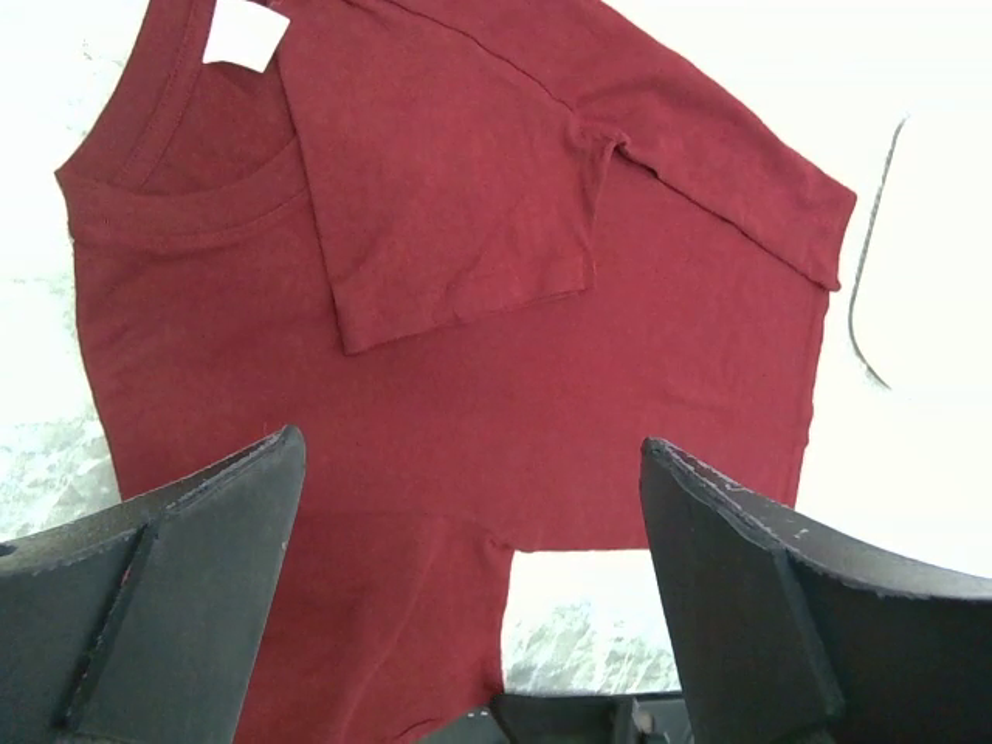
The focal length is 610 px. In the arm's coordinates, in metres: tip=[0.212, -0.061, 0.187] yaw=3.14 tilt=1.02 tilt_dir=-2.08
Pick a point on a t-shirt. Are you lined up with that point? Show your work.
T-shirt: pixel (464, 312)
Going straight down, the gripper lands at: (257, 398)
Error right in the picture ≈ 0.117 m
Error up in the picture ≈ 0.046 m
Picture right, in the arm's axes = (cos(yaw), sin(yaw)) = (cos(3.14), sin(3.14)) = (-1.000, 0.002)
Picture up, in the arm's axes = (-sin(yaw), cos(yaw)) = (-0.002, -1.000)
Move = error right × picture right + error up × picture up = 0.117 × (-1.000, 0.002) + 0.046 × (-0.002, -1.000) = (-0.117, -0.046) m
New position = tip + move = (0.212, -0.061) + (-0.117, -0.046) = (0.095, -0.107) m
Distance to move = √((-0.117)² + (-0.046)²) = 0.126 m
Lined up (within 0.02 m)? 0.126 ≥ 0.02, so no
